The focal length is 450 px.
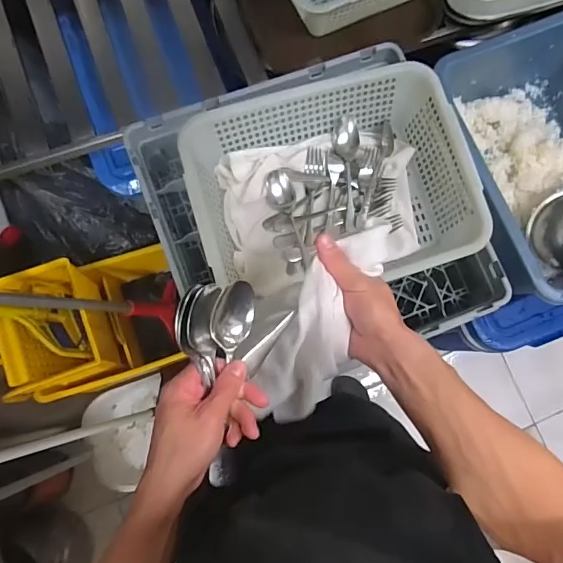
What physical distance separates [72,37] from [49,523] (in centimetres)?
110.9

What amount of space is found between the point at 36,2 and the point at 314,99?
1.894 feet

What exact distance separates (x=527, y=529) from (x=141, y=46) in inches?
39.37

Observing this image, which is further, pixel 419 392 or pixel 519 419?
pixel 519 419

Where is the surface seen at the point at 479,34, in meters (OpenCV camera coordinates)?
(0.418, -0.520, 0.918)

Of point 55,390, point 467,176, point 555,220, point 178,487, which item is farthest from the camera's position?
point 55,390

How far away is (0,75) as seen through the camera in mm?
869

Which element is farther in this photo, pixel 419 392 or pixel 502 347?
pixel 502 347

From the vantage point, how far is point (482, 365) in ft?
4.495

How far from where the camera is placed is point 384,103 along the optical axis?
707mm

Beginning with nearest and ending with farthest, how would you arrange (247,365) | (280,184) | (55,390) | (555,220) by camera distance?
(247,365) → (280,184) → (555,220) → (55,390)

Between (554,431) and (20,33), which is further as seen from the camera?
(554,431)

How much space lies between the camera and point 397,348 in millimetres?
415

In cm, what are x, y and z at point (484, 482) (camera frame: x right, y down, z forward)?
(17.0, 16.8, 35.4)

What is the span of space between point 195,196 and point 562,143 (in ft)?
2.727

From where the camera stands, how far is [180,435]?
15.26 inches

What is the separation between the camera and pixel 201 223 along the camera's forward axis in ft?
2.099

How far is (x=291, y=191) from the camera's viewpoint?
2.386 feet

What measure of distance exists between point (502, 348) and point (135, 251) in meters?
0.913

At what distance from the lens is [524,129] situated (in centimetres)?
98.3

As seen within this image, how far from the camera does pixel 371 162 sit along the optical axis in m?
0.740

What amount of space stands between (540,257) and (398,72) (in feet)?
1.677

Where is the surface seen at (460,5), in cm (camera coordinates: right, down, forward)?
(34.4, -52.6, 83.8)
